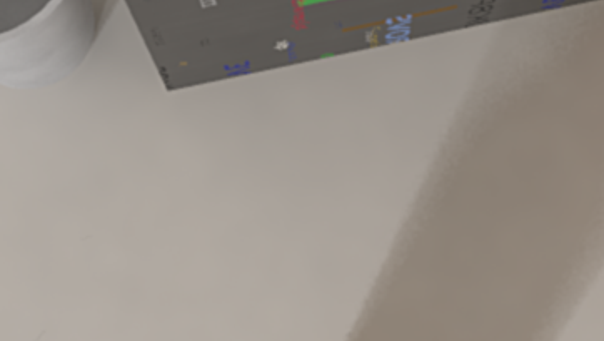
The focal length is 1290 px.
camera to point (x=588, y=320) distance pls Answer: 0.490 m
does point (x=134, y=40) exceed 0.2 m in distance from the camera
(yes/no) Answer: Yes
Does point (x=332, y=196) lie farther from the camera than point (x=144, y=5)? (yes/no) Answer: Yes
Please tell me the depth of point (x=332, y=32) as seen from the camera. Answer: 0.494 m
